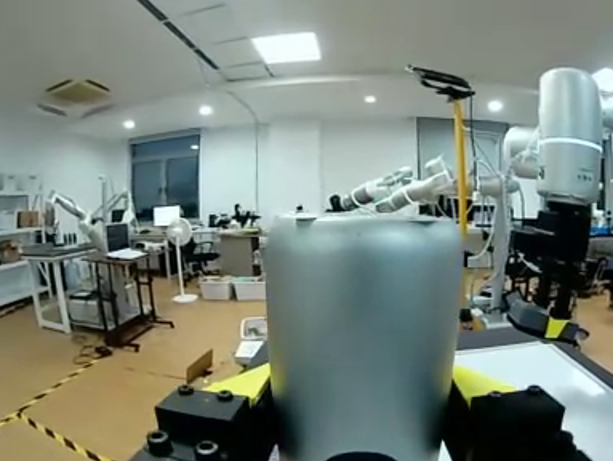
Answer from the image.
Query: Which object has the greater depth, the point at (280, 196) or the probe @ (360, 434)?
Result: point at (280, 196)
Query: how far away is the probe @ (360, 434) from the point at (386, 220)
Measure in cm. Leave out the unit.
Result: 5
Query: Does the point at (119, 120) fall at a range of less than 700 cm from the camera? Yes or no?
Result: Yes.
